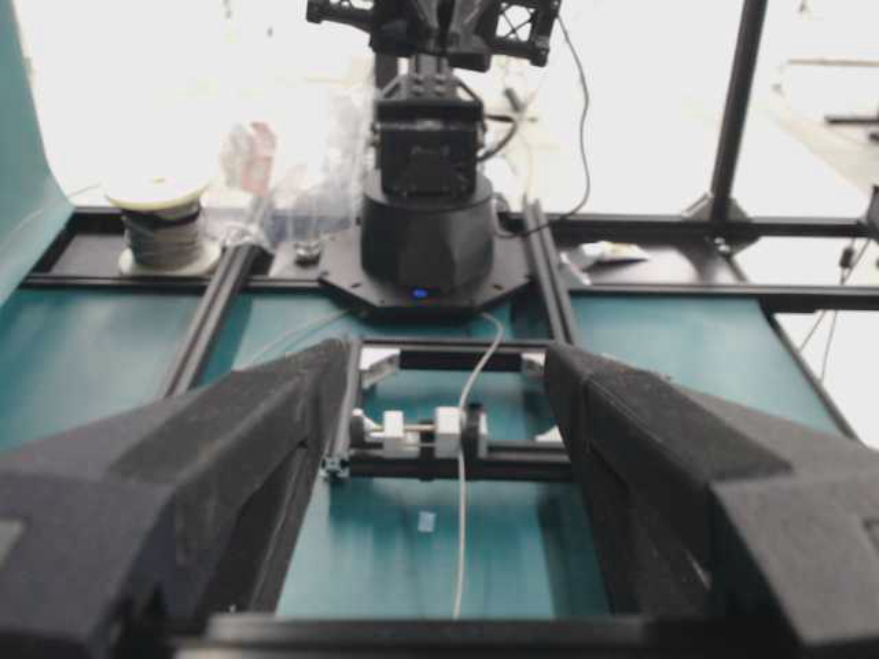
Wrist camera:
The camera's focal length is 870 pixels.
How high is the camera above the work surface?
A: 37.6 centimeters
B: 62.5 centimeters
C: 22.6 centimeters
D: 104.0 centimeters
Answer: A
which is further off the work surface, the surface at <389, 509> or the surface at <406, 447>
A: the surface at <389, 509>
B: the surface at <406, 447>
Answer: B
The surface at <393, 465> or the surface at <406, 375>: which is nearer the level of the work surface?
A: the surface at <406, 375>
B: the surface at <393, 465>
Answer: A
